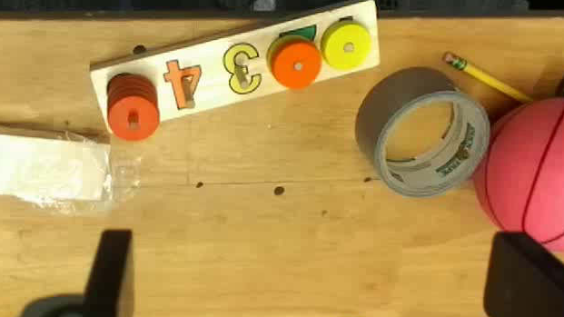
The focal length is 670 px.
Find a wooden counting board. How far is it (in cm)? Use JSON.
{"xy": [234, 66], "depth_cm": 50.1}
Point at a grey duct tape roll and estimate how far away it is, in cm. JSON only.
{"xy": [424, 175], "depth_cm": 54.0}
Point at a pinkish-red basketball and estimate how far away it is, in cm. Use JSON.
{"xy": [561, 175], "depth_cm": 48.4}
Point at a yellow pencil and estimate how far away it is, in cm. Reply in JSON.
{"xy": [452, 60], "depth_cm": 52.7}
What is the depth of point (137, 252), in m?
0.591
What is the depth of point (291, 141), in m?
0.551
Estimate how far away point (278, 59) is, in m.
0.482
